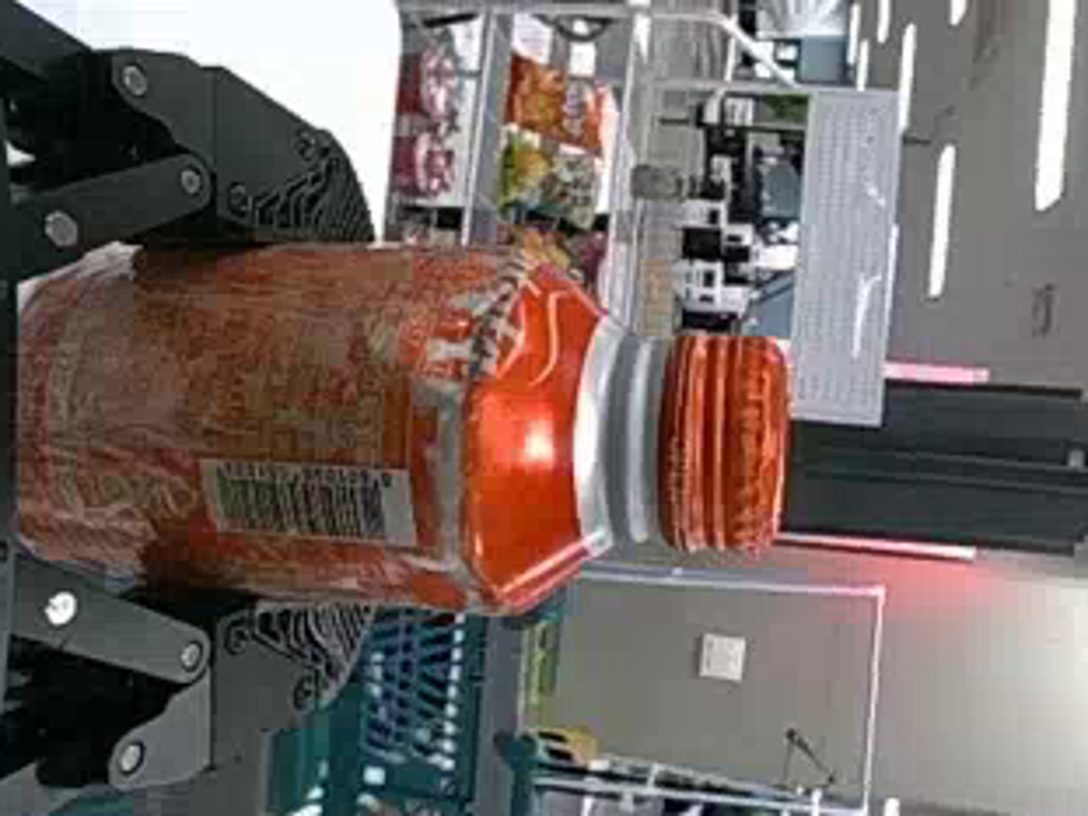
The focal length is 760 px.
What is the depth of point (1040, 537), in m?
1.528
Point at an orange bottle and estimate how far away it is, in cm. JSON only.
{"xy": [285, 415], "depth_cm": 12.3}
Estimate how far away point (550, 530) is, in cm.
13.0
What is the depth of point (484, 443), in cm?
11.8
